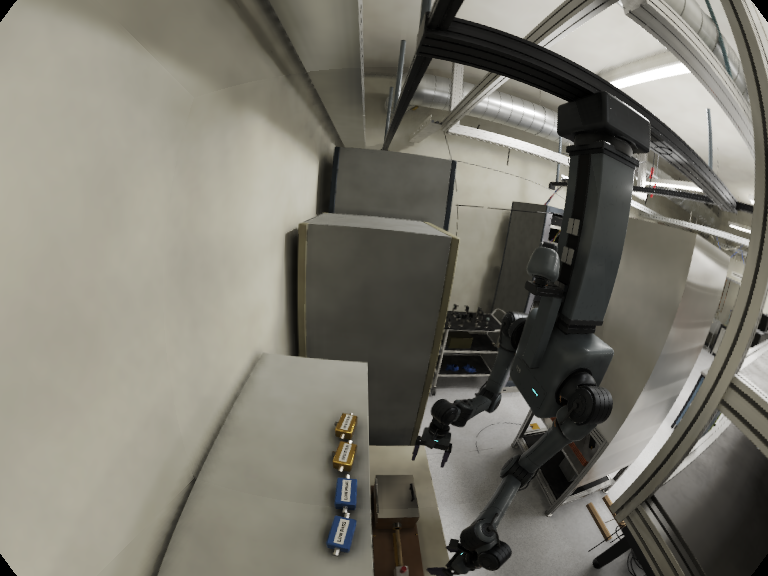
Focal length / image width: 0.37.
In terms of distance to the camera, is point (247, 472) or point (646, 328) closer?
point (247, 472)

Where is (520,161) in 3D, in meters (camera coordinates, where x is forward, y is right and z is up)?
(3.020, 1.724, 1.598)

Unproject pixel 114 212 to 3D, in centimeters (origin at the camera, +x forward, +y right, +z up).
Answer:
(20.5, -30.4, 8.5)

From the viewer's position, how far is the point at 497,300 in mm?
3309

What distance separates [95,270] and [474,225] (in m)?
3.475

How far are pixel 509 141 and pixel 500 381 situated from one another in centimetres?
199.2

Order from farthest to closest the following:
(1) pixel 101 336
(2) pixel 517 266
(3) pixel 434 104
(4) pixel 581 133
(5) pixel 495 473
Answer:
(2) pixel 517 266
(3) pixel 434 104
(5) pixel 495 473
(4) pixel 581 133
(1) pixel 101 336

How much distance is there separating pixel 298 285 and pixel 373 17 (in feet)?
6.985

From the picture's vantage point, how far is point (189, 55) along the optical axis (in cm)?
24.1

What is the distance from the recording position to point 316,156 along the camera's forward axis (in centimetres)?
134.6

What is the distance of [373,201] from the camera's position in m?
1.526

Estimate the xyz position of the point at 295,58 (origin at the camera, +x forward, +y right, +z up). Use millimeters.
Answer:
(681, -293, 760)

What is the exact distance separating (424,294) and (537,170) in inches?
122.52

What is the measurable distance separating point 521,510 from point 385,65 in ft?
14.191

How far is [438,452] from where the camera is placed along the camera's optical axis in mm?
2161

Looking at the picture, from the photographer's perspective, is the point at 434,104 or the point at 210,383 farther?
the point at 434,104

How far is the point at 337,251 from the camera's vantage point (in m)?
1.011

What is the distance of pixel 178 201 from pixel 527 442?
2.828 meters

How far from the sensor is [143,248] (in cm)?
26.9

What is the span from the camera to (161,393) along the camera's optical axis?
30.7 centimetres

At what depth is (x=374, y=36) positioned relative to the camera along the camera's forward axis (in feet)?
5.762

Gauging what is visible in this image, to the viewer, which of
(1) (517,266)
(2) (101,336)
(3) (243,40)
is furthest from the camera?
(1) (517,266)

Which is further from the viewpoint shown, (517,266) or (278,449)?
(517,266)
